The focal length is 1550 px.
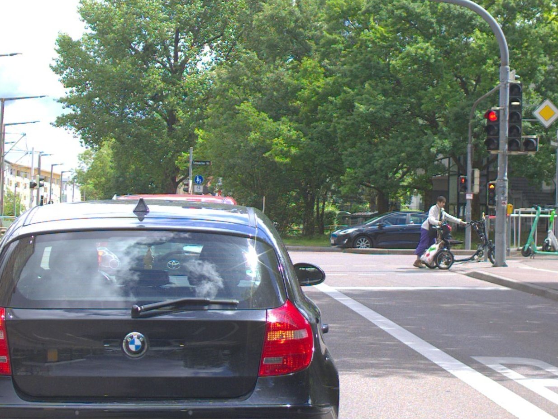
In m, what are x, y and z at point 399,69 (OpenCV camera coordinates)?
(4.67, -5.36, 60.27)

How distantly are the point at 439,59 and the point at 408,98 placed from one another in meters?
2.54

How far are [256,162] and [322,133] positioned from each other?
4.01m

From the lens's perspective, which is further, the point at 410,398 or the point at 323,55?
the point at 323,55

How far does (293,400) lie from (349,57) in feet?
221

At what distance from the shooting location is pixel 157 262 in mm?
8175

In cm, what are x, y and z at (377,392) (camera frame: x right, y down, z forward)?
(73, 136, 1160)

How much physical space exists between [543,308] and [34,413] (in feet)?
51.2

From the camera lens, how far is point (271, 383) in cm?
615

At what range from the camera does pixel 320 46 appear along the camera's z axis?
7262 centimetres

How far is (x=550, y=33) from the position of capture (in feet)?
187

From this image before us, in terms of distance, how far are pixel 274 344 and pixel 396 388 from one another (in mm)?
5822

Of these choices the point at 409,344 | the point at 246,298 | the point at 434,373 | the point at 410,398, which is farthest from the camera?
the point at 409,344

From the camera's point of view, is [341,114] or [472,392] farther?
[341,114]

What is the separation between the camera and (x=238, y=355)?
19.8 feet

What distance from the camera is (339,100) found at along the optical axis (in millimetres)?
66869

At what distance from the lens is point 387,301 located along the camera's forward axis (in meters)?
21.9

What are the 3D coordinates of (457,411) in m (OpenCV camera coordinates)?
(1.23, 1.39, 10.79)

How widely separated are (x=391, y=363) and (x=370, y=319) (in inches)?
187

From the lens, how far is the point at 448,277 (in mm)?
28211

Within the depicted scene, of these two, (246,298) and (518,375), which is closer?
(246,298)

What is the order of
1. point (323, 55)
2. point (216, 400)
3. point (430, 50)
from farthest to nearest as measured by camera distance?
point (323, 55), point (430, 50), point (216, 400)

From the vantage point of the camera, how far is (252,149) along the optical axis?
6978cm
